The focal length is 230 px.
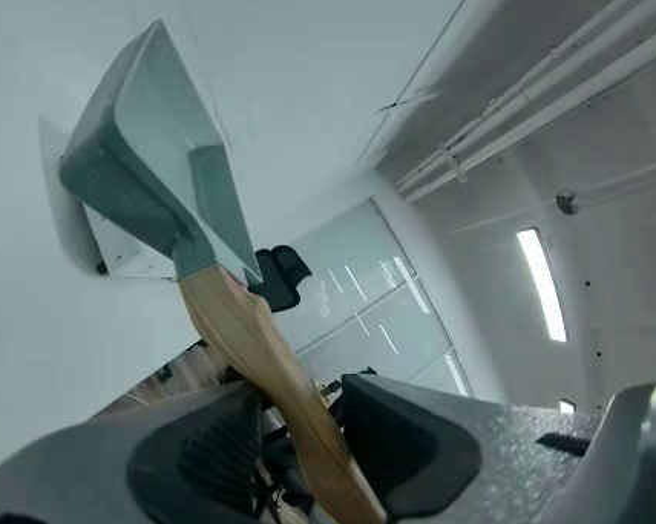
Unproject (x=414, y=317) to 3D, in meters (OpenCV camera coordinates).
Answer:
(1.084, 0.687, 2.798)

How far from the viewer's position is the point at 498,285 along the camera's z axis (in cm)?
311.9

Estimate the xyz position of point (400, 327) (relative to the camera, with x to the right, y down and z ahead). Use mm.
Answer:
(899, 789, 2755)

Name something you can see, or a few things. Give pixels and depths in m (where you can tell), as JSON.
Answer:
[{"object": "handle", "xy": [273, 368], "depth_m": 0.088}, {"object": "pan", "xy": [152, 150]}]

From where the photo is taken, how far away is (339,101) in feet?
3.36

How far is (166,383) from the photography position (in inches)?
44.58

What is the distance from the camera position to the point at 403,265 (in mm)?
2809

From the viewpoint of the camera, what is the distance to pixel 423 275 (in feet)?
9.31

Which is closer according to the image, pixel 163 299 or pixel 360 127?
pixel 163 299

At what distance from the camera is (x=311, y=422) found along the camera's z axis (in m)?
0.08

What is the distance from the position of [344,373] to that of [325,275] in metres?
1.18

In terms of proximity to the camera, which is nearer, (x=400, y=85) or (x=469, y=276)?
(x=400, y=85)

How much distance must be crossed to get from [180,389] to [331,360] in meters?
1.70

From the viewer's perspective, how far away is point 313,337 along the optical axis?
253.0 centimetres

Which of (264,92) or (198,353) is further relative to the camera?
(198,353)

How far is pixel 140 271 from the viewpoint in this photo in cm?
27.6

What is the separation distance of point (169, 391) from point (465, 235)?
364.0 centimetres

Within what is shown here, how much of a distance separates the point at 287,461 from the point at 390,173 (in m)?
3.03
